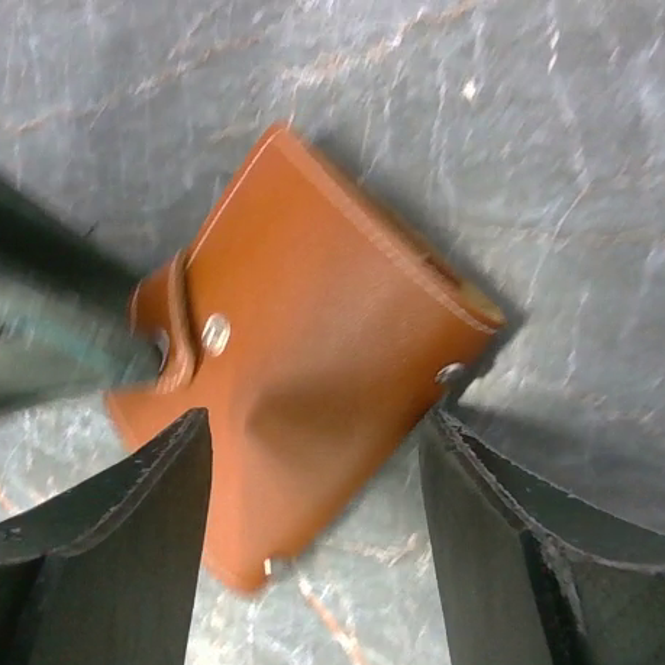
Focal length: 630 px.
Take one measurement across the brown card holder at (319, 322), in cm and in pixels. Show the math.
Actual size ≈ 8.0 cm
Opposite edges: (159, 270), (380, 462)
Apparent size = √((380 − 159)² + (462 − 270)²) = 293 px
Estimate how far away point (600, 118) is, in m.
0.131
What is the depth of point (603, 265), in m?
0.131
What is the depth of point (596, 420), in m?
0.133
